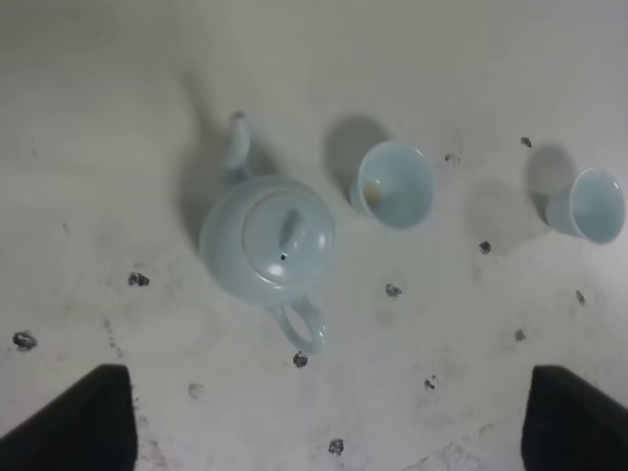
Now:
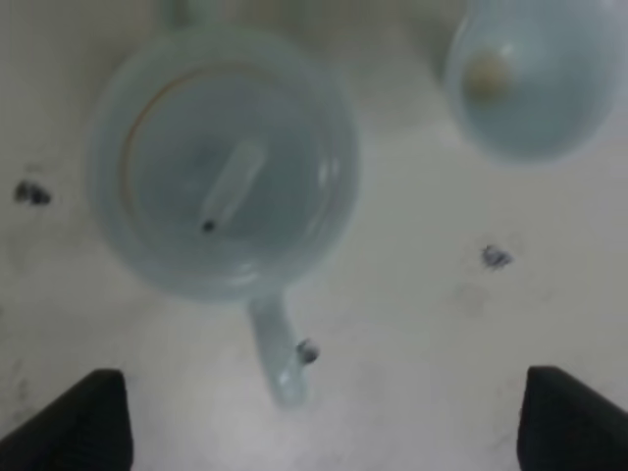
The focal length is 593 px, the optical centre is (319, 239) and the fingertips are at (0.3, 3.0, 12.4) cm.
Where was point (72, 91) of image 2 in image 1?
[158, 217]
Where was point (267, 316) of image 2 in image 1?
[303, 307]
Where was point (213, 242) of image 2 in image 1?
[286, 264]
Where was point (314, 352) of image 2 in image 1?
[305, 358]
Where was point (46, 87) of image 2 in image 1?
[144, 216]
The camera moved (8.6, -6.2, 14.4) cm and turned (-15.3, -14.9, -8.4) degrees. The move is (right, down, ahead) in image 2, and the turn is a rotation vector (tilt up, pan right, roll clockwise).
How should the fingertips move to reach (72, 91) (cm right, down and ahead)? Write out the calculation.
Same point in image 1: (158, 217)
Lens distortion: small
With the camera's turn undone = (158, 217) rotated by (15.3, 14.9, 8.4) degrees = (329, 44)
Parallax in x = 329 − 72 = 257 px
Pixels from centre = 329 − 319 = 10 px
Depth = (focal length × move right − pixels from centre × move ahead) ÷ parallax = (593 × 8.6 − 10 × 14.4) ÷ 257 = (5099.8 − 144) ÷ 257 = 4955.8 ÷ 257 = 19.3 cm
Right of the camera = (x − centre x) × depth ÷ focal length = (72 − 319) × 19.3 ÷ 593 = -8.0 cm
Down from the camera = (y − centre y) × depth ÷ focal length = (91 − 239) × 19.3 ÷ 593 = -4.8 cm
From the fingertips = (right, down, depth) − fingertips = (-8.0, -4.8, 19.3) − (0.3, 3.0, 12.4) = (-8.3, -7.8, 6.9) cm
Between the fingers? no
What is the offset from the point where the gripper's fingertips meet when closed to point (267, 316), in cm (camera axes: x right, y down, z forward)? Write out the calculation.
Same point in image 1: (303, 307)
Lens distortion: small
With the camera's turn undone = (303, 307) rotated by (15.3, 14.9, 8.4) degrees = (462, 156)
Parallax in x = 462 − 267 = 195 px
Pixels from centre = 462 − 319 = 143 px
Depth = (focal length × move right − pixels from centre × move ahead) ÷ parallax = (593 × 8.6 − 143 × 14.4) ÷ 195 = (5099.8 − 2059.2) ÷ 195 = 3040.6 ÷ 195 = 15.6 cm
Right of the camera = (x − centre x) × depth ÷ focal length = (267 − 319) × 15.6 ÷ 593 = -1.4 cm
Down from the camera = (y − centre y) × depth ÷ focal length = (316 − 239) × 15.6 ÷ 593 = 2.0 cm
From the fingertips = (right, down, depth) − fingertips = (-1.4, 2.0, 15.6) − (0.3, 3.0, 12.4) = (-1.7, -1.0, 3.2) cm
Between the fingers? no
